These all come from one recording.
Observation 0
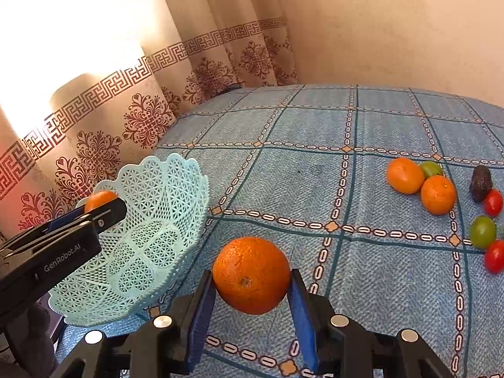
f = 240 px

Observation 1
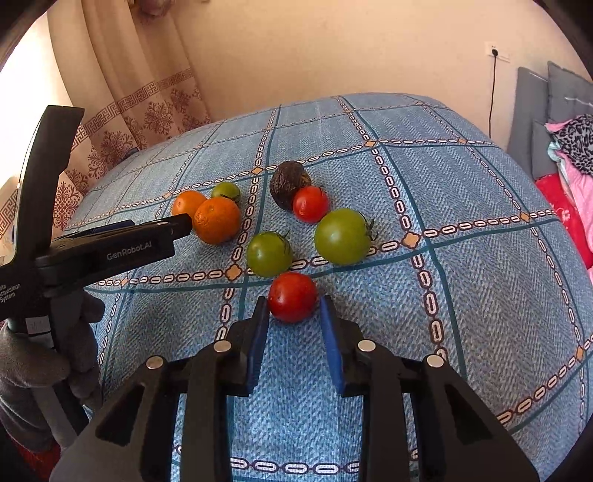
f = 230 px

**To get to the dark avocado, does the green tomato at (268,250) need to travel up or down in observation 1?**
up

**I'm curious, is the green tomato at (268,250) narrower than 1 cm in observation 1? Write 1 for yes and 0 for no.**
0

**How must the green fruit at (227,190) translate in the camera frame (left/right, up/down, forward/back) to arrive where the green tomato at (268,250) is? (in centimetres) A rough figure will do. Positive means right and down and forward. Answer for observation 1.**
[4, 5, -6]

